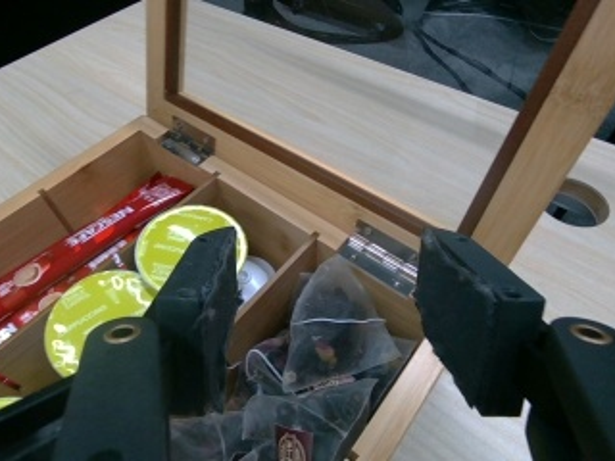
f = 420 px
Taking depth into account, what's the distance between the tea bag at [331, 333] and point [77, 314]? 0.112 meters.
Taking depth into account, what's the distance between point [512, 242] and point [318, 358]? 0.091 meters.
Taking depth into account, what's the distance between point [364, 298] and point [564, 39]? 0.118 meters.
Taking depth into account, what's the distance between point [498, 348] and point [506, 385]? 0.007 meters.
What's the distance from my viewpoint to the tea bag at [331, 333]? 0.178 meters.
Would point [506, 385] be more than 0.1 meters from the camera in this shot? No.
What distance is point [564, 39] from the camera at? 0.133 meters.
